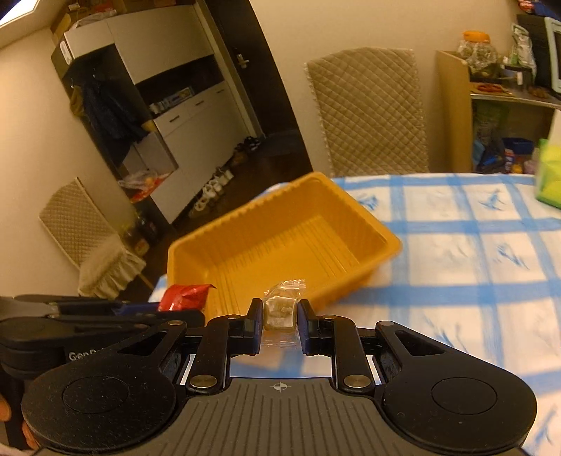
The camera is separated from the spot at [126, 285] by 147 centimetres.
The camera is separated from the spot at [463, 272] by 26 centimetres.
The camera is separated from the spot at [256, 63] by 245 centimetres.
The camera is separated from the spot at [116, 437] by 3 centimetres.
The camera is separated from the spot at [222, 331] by 8 centimetres.
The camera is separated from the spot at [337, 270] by 34 centimetres.
